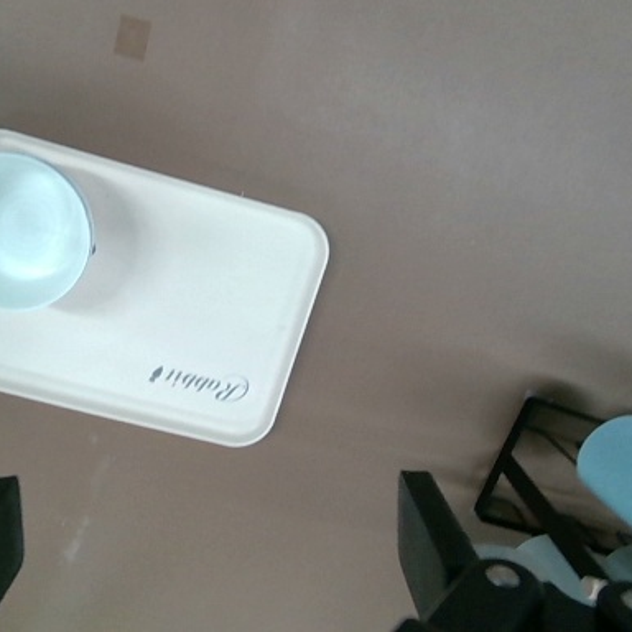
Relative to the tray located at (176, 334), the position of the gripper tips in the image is lower.
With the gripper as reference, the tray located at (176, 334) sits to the left.
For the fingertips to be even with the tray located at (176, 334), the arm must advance 15.2 inches.
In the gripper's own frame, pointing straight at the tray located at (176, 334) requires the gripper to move down.
